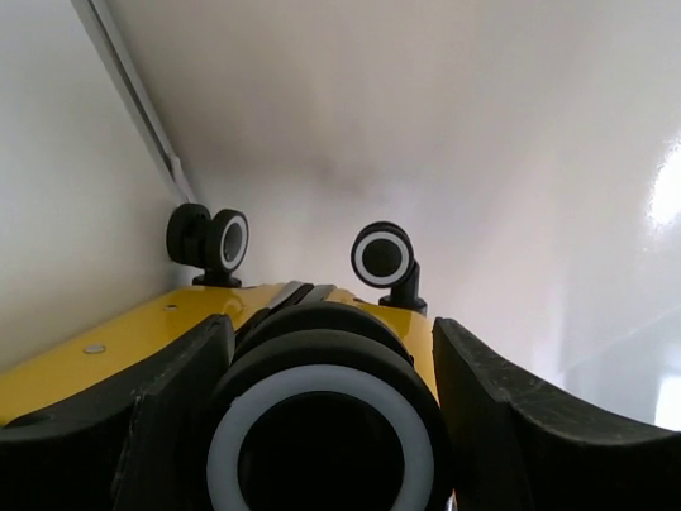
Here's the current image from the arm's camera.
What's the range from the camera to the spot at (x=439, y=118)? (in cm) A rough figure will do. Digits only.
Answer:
35
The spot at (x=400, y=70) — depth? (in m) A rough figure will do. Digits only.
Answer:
0.32
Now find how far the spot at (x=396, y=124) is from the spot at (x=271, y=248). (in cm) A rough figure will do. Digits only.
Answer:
26
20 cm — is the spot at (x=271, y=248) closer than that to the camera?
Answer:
Nope.
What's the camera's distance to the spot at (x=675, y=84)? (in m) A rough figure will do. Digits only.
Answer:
0.29
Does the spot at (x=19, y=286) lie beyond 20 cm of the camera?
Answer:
Yep.
